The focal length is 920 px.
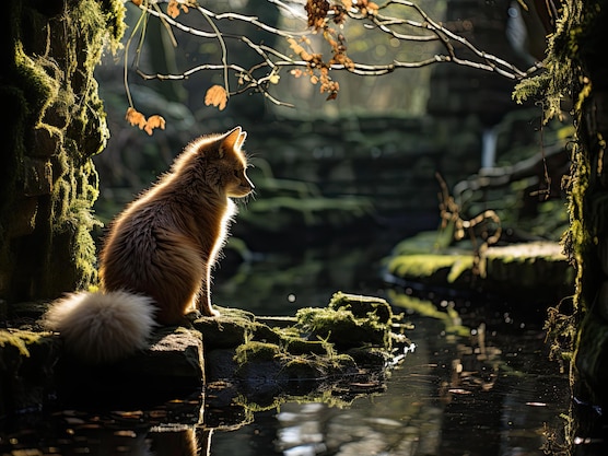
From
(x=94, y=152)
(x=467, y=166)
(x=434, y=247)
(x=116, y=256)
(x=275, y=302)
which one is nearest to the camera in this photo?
(x=116, y=256)

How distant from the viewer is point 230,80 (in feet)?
93.1

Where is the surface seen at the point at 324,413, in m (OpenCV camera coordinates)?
(0.12, 1.13, 5.62)

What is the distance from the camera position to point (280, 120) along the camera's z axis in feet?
95.8

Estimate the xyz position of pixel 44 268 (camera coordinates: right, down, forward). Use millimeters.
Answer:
(-1924, 300, 6829)

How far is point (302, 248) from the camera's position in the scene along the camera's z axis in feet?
72.1

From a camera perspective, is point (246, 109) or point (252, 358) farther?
point (246, 109)

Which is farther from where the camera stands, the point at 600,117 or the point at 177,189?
the point at 177,189

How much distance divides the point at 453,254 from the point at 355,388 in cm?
876

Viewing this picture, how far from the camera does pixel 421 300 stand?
1272cm

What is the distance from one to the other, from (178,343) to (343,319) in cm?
219

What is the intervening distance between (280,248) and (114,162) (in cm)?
446

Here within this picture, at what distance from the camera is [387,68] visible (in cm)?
818

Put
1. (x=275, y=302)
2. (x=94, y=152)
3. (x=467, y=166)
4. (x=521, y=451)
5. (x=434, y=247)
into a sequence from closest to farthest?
(x=521, y=451) → (x=94, y=152) → (x=275, y=302) → (x=434, y=247) → (x=467, y=166)

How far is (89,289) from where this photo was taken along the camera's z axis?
747 cm

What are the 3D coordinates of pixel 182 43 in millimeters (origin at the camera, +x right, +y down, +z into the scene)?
(-4519, -6849, 34193)

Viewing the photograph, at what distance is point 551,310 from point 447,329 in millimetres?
2899

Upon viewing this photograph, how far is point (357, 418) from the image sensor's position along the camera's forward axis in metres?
5.51

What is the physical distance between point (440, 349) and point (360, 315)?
0.79m

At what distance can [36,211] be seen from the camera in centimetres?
657

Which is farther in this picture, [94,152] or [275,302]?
[275,302]

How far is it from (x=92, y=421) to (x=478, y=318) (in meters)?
6.41

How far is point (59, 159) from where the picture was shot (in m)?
6.81
